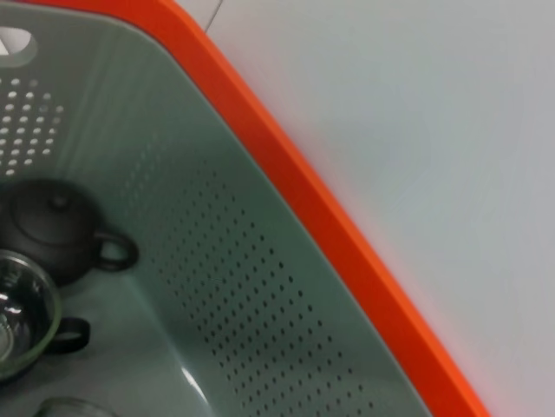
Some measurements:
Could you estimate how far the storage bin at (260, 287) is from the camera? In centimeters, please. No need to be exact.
33 centimeters

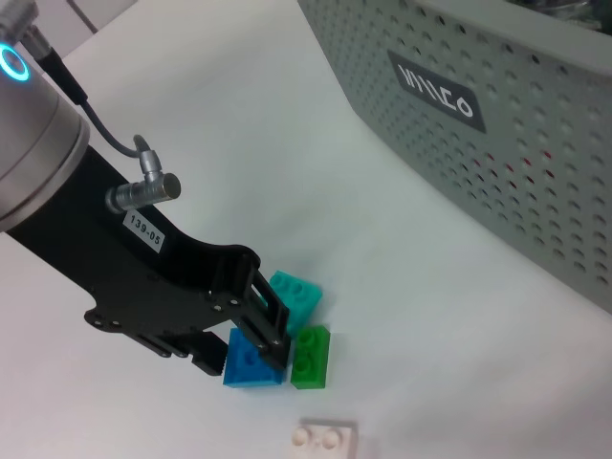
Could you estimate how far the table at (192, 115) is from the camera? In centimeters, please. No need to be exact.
49 centimeters

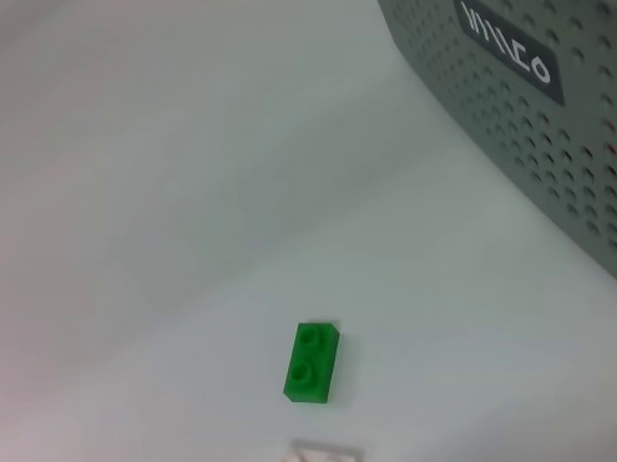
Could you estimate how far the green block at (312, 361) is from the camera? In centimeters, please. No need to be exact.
30 centimeters

